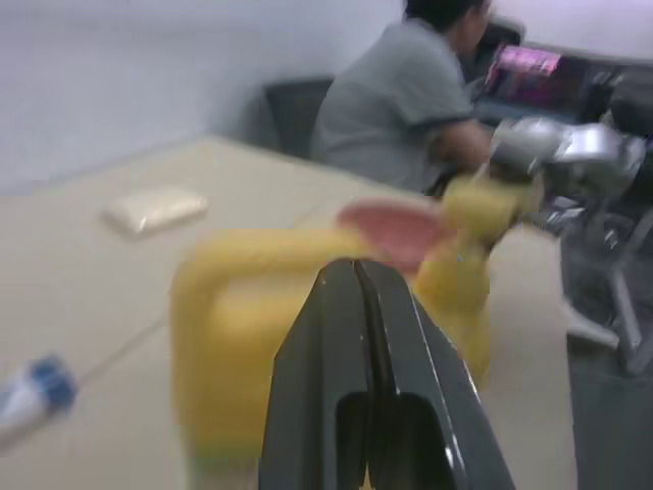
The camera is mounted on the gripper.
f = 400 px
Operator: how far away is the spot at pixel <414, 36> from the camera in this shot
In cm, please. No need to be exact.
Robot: 91 centimetres
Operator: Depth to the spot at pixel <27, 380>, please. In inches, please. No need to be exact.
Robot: 12 inches
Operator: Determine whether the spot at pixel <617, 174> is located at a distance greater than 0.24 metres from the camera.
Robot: Yes
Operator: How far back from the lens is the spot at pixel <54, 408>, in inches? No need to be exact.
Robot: 12 inches
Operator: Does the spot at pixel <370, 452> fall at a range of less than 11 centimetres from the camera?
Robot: Yes
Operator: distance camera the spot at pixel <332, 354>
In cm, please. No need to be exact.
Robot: 6 centimetres
